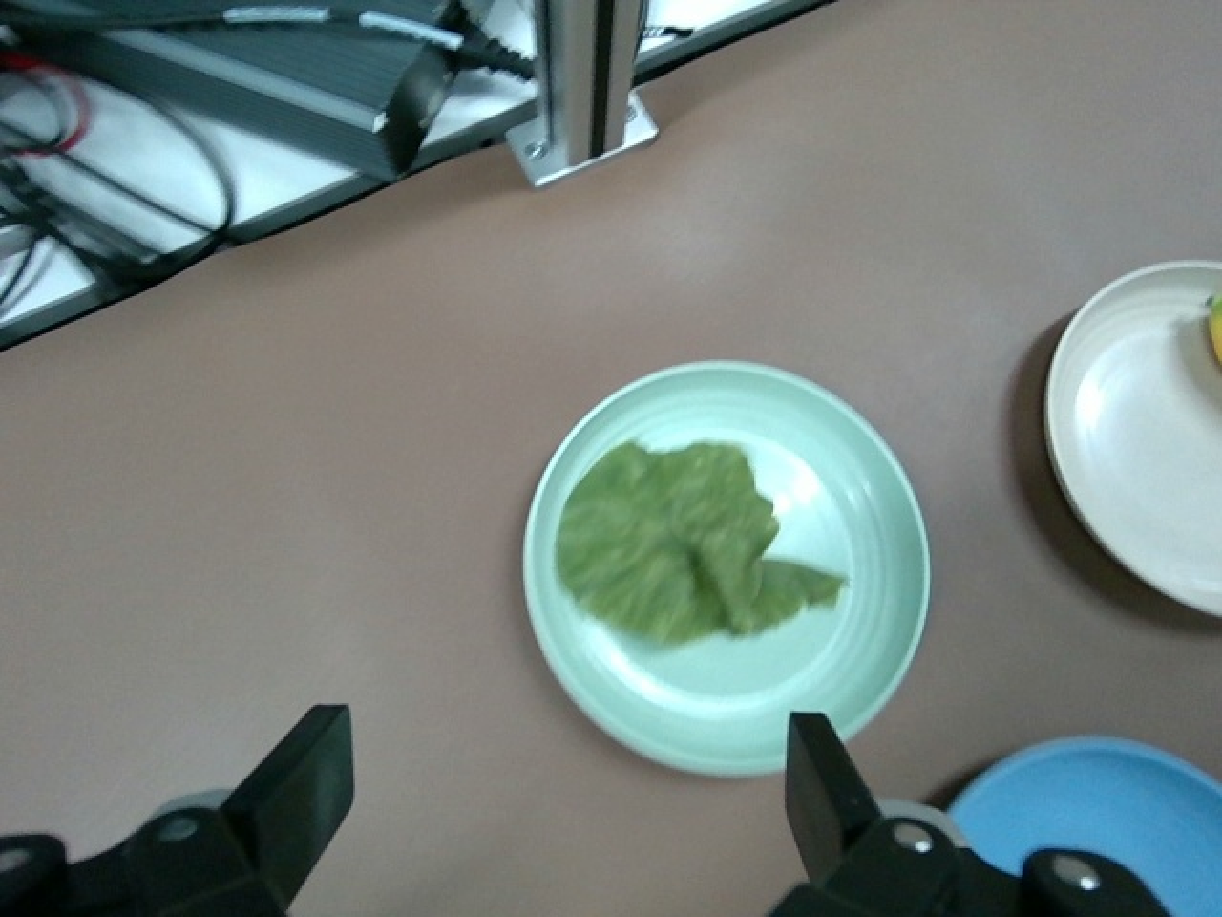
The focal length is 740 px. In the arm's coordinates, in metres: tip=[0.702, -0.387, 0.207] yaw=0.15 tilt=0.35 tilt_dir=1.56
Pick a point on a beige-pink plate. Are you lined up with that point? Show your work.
Beige-pink plate: at (1116, 411)
Going straight down, the gripper lands at: (574, 703)
Gap right in the image ≈ 0.302 m
Gap up in the image ≈ 0.146 m
Image right, in the arm's axes = (cos(yaw), sin(yaw)) = (cos(0.15), sin(0.15)) = (0.989, 0.149)
Image up, in the arm's axes = (-sin(yaw), cos(yaw)) = (-0.149, 0.989)
Move = gap right * image right + gap up * image up = 0.302 * (0.989, 0.149) + 0.146 * (-0.149, 0.989) = (0.277, 0.189) m
Target = tip + move = (0.702, -0.387) + (0.277, 0.189) = (0.979, -0.198) m
Length of the move = sqrt(0.277^2 + 0.189^2) = 0.335 m
Lined up (within 0.02 m)? 0.335 >= 0.02, so no
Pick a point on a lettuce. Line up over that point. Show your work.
Lettuce: at (678, 535)
Going straight down, the gripper lands at: (574, 703)
Gap right in the image ≈ 0.051 m
Gap up in the image ≈ 0.077 m
Image right, in the arm's axes = (cos(yaw), sin(yaw)) = (cos(0.15), sin(0.15)) = (0.989, 0.149)
Image up, in the arm's axes = (-sin(yaw), cos(yaw)) = (-0.149, 0.989)
Move = gap right * image right + gap up * image up = 0.051 * (0.989, 0.149) + 0.077 * (-0.149, 0.989) = (0.039, 0.084) m
Target = tip + move = (0.702, -0.387) + (0.039, 0.084) = (0.741, -0.303) m
Length of the move = sqrt(0.039^2 + 0.084^2) = 0.093 m
Lined up to begin with (within 0.02 m)? 0.093 >= 0.02, so no
